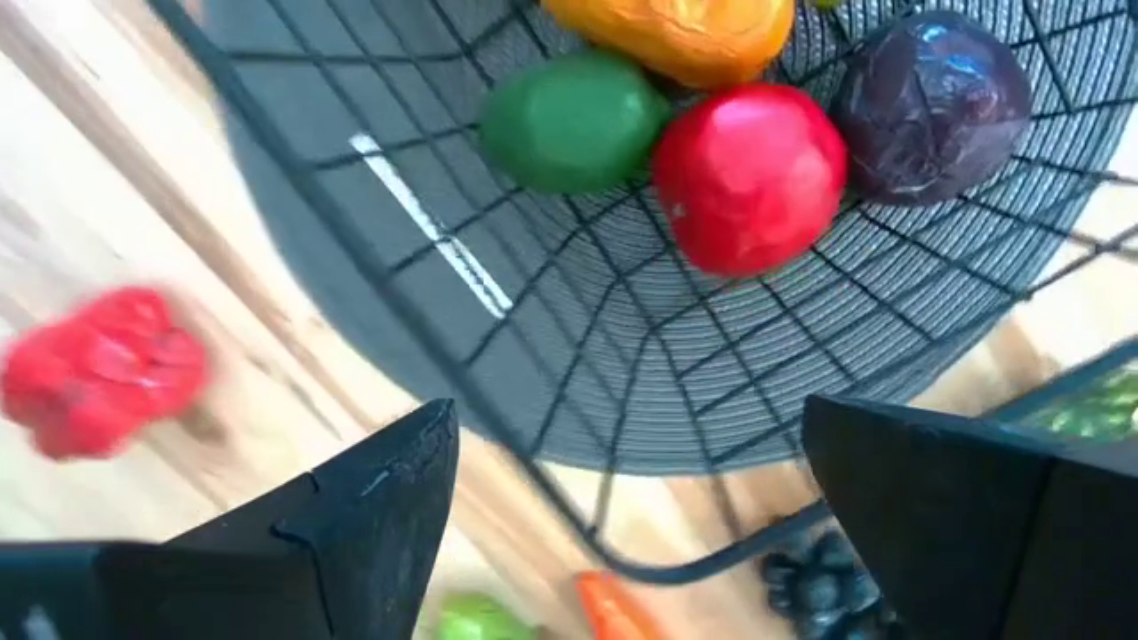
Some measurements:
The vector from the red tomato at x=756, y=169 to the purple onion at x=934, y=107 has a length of 6.3 cm.
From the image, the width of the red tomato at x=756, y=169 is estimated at 6.2 cm.
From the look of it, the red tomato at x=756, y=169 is 18.2 cm from the camera.
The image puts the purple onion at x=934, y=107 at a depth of 18.6 cm.
